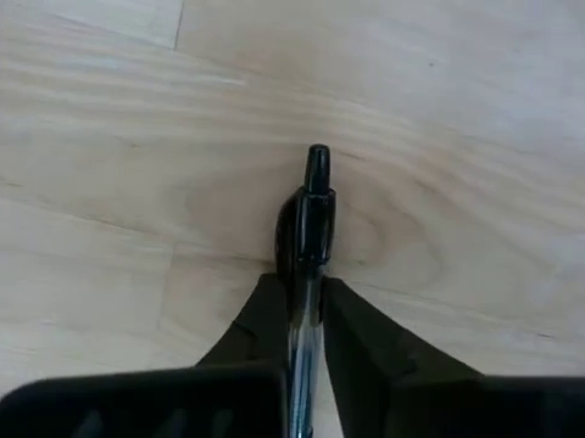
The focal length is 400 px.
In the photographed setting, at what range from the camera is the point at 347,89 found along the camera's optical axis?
3.72 inches

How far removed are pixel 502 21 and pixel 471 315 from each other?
0.08 m

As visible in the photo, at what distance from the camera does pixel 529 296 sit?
119 millimetres

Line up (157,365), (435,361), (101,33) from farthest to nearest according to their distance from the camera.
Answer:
(157,365)
(101,33)
(435,361)

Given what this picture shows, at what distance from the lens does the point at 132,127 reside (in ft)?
0.30

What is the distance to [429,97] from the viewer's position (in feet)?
0.32

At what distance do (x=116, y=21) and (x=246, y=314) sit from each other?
7.0 centimetres

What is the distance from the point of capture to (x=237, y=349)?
0.214 feet

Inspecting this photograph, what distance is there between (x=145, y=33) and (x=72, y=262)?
6.2 centimetres

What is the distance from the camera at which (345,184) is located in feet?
0.34

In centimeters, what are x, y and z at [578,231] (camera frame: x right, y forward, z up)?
(8.0, 11.3, -0.4)

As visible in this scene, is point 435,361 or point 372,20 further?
point 372,20

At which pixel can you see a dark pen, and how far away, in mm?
(306,231), 99 mm

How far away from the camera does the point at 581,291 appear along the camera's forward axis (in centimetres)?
12.0

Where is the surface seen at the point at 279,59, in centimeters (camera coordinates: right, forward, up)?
(-0.3, 9.1, 3.7)

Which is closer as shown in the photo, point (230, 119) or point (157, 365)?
point (230, 119)

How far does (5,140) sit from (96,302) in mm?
48

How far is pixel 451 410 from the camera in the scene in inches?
1.69
